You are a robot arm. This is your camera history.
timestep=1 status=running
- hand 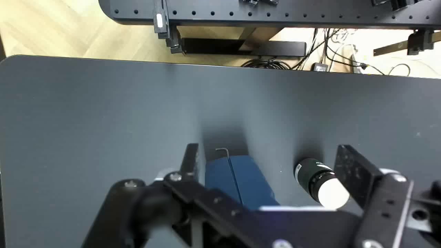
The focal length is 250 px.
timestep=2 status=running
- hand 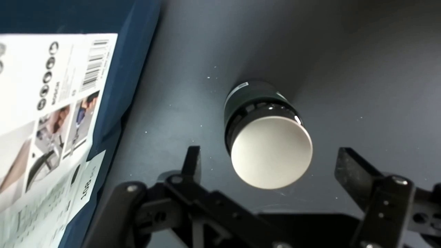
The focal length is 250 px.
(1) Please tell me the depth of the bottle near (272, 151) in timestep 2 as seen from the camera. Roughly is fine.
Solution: Approximately 17 cm
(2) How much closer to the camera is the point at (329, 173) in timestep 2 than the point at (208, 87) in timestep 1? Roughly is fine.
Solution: 20 cm
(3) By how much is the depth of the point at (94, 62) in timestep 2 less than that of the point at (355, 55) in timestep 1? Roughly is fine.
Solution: 118 cm
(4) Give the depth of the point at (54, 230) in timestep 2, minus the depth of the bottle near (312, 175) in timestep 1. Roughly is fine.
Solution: -27 cm
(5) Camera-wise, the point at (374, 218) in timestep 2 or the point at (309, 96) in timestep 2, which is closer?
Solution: The point at (374, 218) in timestep 2
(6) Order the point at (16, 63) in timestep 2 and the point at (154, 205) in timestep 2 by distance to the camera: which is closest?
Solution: The point at (16, 63) in timestep 2
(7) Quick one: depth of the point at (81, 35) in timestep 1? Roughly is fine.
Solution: Approximately 122 cm
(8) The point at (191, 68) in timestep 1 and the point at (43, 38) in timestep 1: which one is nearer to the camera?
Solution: The point at (191, 68) in timestep 1
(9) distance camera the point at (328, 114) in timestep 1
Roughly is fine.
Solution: Approximately 53 cm
